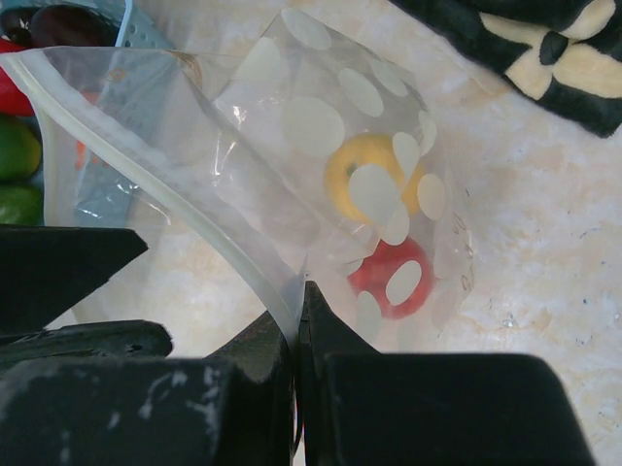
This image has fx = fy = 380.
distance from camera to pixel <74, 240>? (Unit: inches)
6.3
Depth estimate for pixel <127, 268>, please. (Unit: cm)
40.4
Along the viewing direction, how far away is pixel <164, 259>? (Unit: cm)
39.5
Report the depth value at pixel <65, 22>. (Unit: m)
0.347
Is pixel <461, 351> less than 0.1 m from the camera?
No
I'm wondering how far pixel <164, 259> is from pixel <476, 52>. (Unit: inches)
13.9
